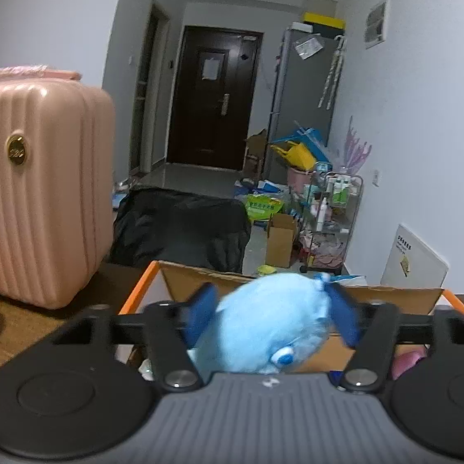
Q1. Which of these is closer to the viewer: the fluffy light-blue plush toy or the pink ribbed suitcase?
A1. Of the fluffy light-blue plush toy and the pink ribbed suitcase, nearest the camera position is the fluffy light-blue plush toy.

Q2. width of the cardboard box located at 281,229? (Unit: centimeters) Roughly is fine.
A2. The estimated width of the cardboard box located at 281,229 is 17 cm.

